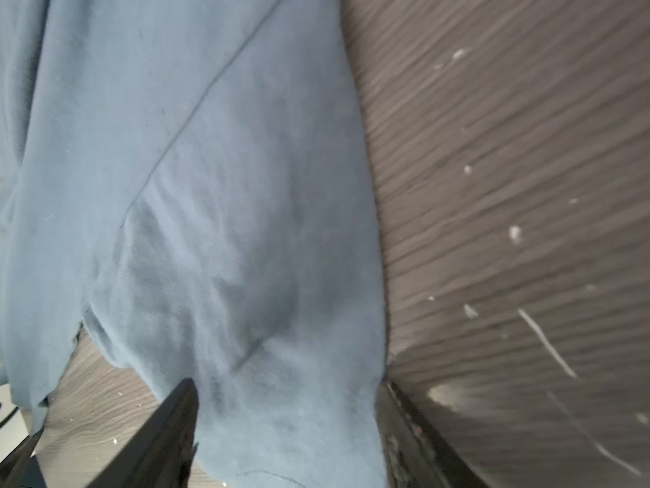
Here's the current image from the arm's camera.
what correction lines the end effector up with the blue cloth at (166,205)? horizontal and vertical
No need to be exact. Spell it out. left five centimetres and up four centimetres
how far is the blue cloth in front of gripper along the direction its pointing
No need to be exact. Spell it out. six centimetres
